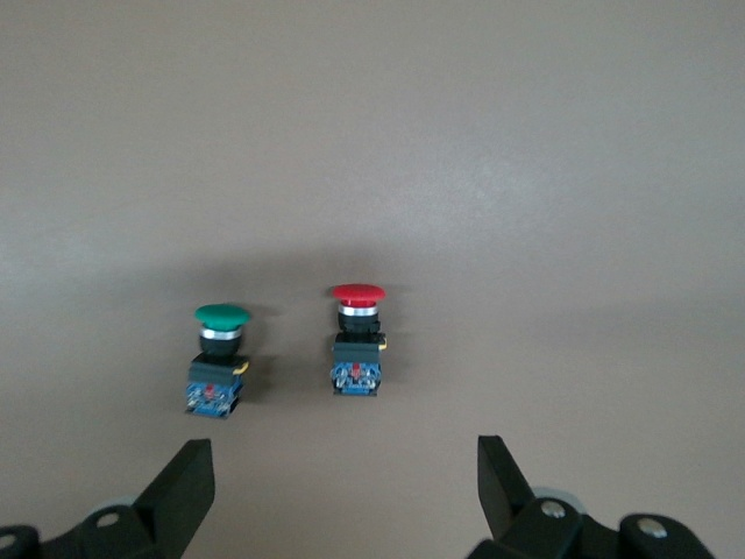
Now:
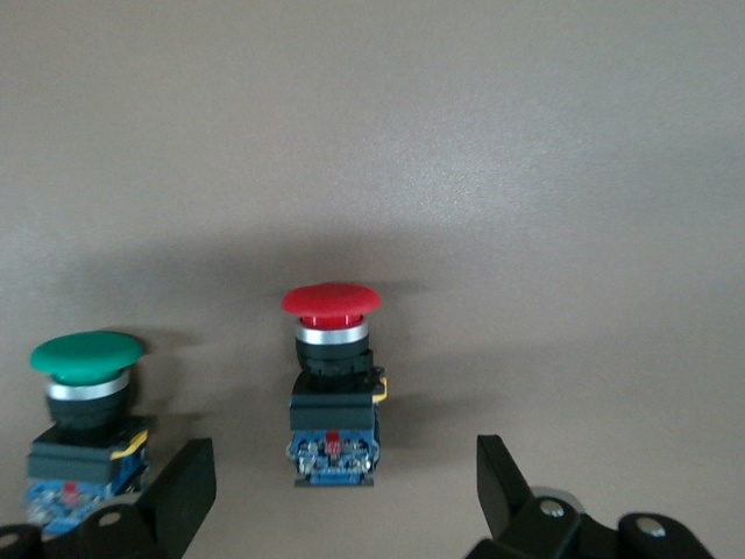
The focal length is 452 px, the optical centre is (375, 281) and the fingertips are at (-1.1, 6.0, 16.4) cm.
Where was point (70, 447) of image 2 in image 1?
[211, 365]
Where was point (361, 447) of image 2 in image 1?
[371, 373]
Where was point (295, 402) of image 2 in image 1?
[335, 347]
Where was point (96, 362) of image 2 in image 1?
[227, 319]
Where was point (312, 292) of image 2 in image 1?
[348, 288]
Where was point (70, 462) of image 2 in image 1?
[211, 374]
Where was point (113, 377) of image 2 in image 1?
[235, 329]
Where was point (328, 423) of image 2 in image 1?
[353, 359]
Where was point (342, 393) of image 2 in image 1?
[362, 342]
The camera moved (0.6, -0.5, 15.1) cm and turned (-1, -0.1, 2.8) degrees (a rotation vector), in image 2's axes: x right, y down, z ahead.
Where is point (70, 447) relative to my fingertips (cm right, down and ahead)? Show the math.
In image 1: (211, 365)
Lens distortion: small
Corrected for the turn = (211, 365) rotated by (1, 0.1, -2.8) degrees = (217, 365)
Parallax in x = 217 - 70 = 147 px
Pixels from centre = 217 - 375 = -158 px
Depth = (focal length × move right - pixels from centre × move ahead) / parallax = (452 × 0.6 - (-158) × 15.1) / 147 = (271.2 - (-2385.8)) / 147 = 2657 / 147 = 18.1 cm
Right of the camera ≈ -12.4 cm
Down from the camera ≈ 6.8 cm
Offset = (right, down, depth) - fingertips = (-12.4, 6.8, 18.1) - (-1.1, 6.0, 16.4) = (-11.3, 0.8, 1.7) cm
Between the fingers? no
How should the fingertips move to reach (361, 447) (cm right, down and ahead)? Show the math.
In image 1: (371, 373)
Lens distortion: small
Corrected for the turn = (371, 373) rotated by (1, 0.1, -2.8) degrees = (376, 365)
Parallax in y = 365 - 447 = -82 px
Pixels from centre = 365 - 281 = 84 px
Depth = (focal length × move down - pixels from centre × move ahead) / parallax = (452 × (-0.5) - 84 × 15.1) / (-82) = (-226 - 1268.4) / (-82) = -1494.4 / (-82) = 18.2 cm
Right of the camera = (x - centre x) × depth / focal length = (361 - 375) × 18.2 / 452 = -0.6 cm
Down from the camera = (y - centre y) × depth / focal length = (447 - 281) × 18.2 / 452 = 6.7 cm
Offset = (right, down, depth) - fingertips = (-0.6, 6.7, 18.2) - (-1.1, 6.0, 16.4) = (0.5, 0.7, 1.8) cm
Between the fingers? no
